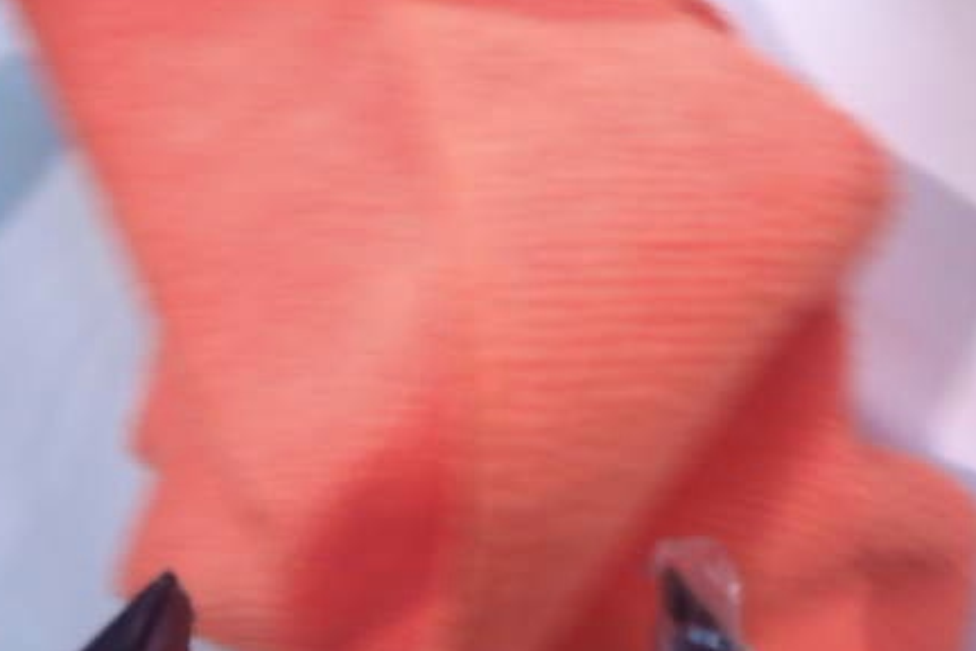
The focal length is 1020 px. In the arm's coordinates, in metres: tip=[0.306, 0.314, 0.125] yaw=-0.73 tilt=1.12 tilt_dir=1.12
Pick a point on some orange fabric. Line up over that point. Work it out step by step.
Orange fabric: at (493, 242)
Going straight down, the gripper lands at: (582, 624)
Error right in the picture ≈ 0.000 m
Error up in the picture ≈ 0.039 m
Picture right, in the arm's axes = (cos(yaw), sin(yaw)) = (cos(-0.73), sin(-0.73)) = (0.745, -0.667)
Picture up, in the arm's axes = (-sin(yaw), cos(yaw)) = (0.667, 0.745)
Move = error right × picture right + error up × picture up = 0.000 × (0.745, -0.667) + 0.039 × (0.667, 0.745) = (0.026, 0.029) m
Target = tip + move = (0.306, 0.314) + (0.026, 0.029) = (0.332, 0.343) m
Distance to move = √(0.026² + 0.029²) = 0.039 m
Lined up already (within 0.02 m)? 0.039 ≥ 0.02, so no
